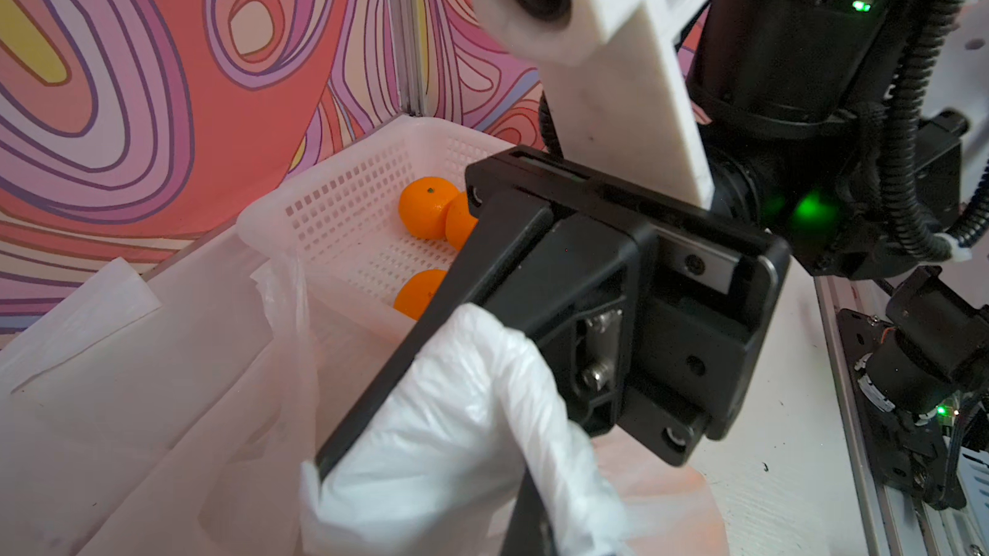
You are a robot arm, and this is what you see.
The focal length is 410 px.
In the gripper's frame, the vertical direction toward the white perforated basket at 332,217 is down.
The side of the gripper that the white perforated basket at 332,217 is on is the left.
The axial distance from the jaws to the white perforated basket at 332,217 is 337 millimeters.
